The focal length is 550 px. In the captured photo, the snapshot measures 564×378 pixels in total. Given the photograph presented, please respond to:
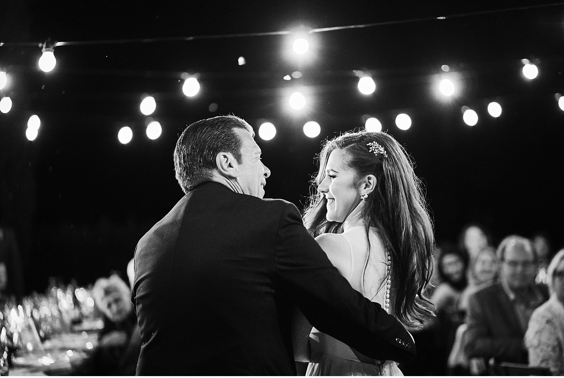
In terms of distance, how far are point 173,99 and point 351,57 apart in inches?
39.3

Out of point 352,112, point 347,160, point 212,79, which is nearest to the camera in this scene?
point 347,160

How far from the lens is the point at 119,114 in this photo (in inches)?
137

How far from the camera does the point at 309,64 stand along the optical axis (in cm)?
305

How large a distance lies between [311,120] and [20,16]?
1.64 metres

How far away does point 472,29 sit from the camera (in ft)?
9.36

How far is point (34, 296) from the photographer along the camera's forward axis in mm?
5855

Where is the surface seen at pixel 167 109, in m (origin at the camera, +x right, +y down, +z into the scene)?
(-0.61, -0.42, 2.91)

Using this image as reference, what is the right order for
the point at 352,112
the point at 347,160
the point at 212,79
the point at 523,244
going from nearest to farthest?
1. the point at 347,160
2. the point at 352,112
3. the point at 212,79
4. the point at 523,244

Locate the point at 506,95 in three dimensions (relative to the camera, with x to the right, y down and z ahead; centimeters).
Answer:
(121, -51, 296)

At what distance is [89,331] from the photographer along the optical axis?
16.5 feet

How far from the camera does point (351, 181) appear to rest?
5.91ft

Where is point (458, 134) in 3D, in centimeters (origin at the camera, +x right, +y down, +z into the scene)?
(89, -28, 276)

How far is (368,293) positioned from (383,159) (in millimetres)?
442

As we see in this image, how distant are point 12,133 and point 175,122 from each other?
49.7 inches

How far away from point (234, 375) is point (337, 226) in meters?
0.75

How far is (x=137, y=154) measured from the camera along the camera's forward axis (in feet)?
9.62

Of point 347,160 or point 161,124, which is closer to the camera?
point 347,160

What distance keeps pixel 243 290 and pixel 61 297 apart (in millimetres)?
5173

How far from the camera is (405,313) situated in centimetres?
179

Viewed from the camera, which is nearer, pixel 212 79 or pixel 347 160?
pixel 347 160

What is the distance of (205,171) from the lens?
1587 millimetres
